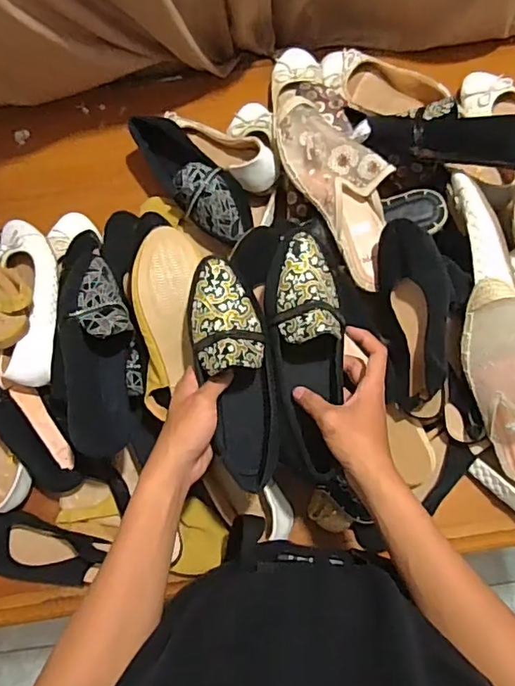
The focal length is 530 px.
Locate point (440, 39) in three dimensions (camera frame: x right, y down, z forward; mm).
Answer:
(279, -465, 810)

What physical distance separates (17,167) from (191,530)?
0.606m

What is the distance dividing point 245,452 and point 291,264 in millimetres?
205

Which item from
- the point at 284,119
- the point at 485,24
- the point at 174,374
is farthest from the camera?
the point at 485,24

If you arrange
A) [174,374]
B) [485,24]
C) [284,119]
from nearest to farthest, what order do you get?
[174,374] < [284,119] < [485,24]

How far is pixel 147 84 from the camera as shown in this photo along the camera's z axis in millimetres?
850

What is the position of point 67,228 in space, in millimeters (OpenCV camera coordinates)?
(-268, -162, 750)

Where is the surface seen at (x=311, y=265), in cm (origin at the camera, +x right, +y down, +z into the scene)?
(5.6, -8.1, 55.3)

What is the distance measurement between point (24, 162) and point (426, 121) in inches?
23.61

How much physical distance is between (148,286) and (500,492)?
0.501m

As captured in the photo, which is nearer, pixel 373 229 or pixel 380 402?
pixel 380 402

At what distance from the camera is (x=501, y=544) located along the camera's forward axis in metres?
0.705

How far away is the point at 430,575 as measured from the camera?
1.465 ft

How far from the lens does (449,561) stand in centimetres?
44.9

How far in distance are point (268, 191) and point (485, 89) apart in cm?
35.3

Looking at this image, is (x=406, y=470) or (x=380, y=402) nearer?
(x=380, y=402)

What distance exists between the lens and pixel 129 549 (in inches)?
18.02

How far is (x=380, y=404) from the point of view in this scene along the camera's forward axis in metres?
0.529

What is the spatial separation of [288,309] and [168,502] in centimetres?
21.8

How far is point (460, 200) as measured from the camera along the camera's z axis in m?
0.660

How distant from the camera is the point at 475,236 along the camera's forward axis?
25.08 inches

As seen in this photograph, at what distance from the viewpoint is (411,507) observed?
0.475 metres

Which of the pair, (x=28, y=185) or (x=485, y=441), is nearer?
(x=485, y=441)
